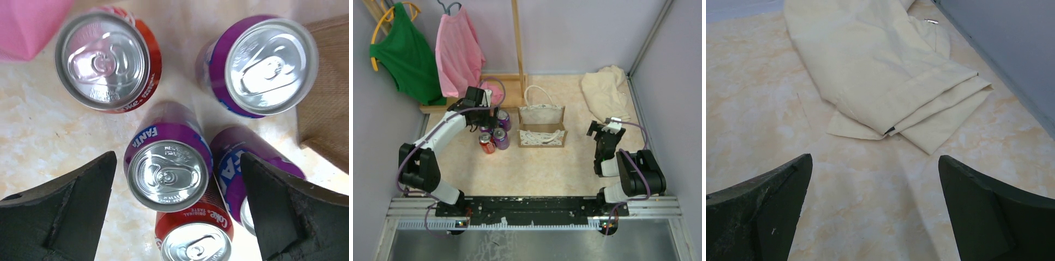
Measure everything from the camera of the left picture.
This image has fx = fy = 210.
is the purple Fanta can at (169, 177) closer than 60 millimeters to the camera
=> No.
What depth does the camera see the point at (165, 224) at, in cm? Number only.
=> 16.0
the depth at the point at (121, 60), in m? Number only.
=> 0.119
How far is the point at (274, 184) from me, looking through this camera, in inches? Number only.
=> 3.8
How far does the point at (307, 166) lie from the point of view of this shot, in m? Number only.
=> 0.270
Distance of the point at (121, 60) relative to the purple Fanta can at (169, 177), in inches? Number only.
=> 3.0
